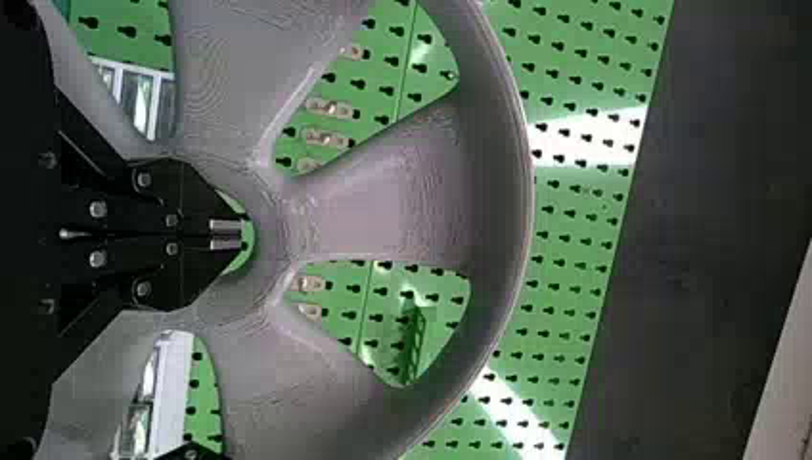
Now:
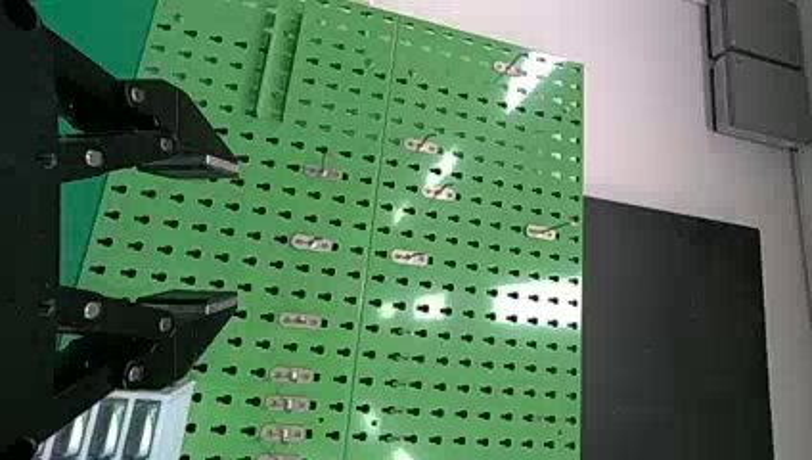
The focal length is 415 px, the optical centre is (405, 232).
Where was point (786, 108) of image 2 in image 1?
out of view
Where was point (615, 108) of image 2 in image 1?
out of view
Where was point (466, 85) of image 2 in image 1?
out of view
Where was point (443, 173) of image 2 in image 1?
out of view
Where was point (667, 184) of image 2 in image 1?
out of view
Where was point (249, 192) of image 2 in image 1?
out of view
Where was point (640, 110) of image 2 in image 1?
out of view
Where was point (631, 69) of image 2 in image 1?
out of view
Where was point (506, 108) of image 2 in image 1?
out of view
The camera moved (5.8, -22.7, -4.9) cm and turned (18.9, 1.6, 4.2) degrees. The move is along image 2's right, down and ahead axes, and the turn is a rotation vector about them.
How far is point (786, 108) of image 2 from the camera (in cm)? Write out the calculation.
In image 1: out of view, so can't triangulate
Depth: about 129.6 cm
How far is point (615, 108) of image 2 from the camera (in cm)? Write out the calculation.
In image 1: out of view, so can't triangulate
Depth: about 121.4 cm
